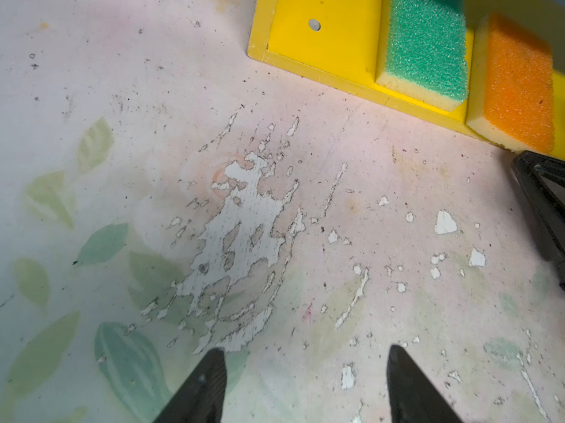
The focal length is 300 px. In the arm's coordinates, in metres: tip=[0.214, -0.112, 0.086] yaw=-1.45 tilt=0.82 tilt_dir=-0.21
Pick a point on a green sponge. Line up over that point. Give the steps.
Green sponge: pixel (421, 66)
Spot straight below the gripper: (252, 329)
Gap right in the picture ≈ 0.111 m
Gap up in the picture ≈ 0.167 m
Picture right, in the arm's axes = (cos(yaw), sin(yaw)) = (cos(-1.45), sin(-1.45)) = (0.121, -0.993)
Picture up, in the arm's axes = (-sin(yaw), cos(yaw)) = (0.993, 0.121)
Move = gap right * picture right + gap up * picture up = 0.111 * (0.121, -0.993) + 0.167 * (0.993, 0.121) = (0.179, -0.090) m
New position = tip + move = (0.214, -0.112) + (0.179, -0.090) = (0.393, -0.202) m
Distance to move = sqrt(0.179^2 + (-0.090)^2) = 0.200 m
Already lined up (within 0.02 m)? 0.200 >= 0.02, so no
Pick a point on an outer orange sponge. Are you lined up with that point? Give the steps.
Outer orange sponge: pixel (509, 103)
Spot straight below the gripper: (252, 329)
Gap right in the picture ≈ 0.192 m
Gap up in the picture ≈ 0.152 m
Picture right, in the arm's axes = (cos(yaw), sin(yaw)) = (cos(-1.45), sin(-1.45)) = (0.121, -0.993)
Picture up, in the arm's axes = (-sin(yaw), cos(yaw)) = (0.993, 0.121)
Move = gap right * picture right + gap up * picture up = 0.192 * (0.121, -0.993) + 0.152 * (0.993, 0.121) = (0.174, -0.172) m
New position = tip + move = (0.214, -0.112) + (0.174, -0.172) = (0.388, -0.284) m
Distance to move = sqrt(0.174^2 + (-0.172)^2) = 0.245 m
Lined up (within 0.02 m)? 0.245 >= 0.02, so no
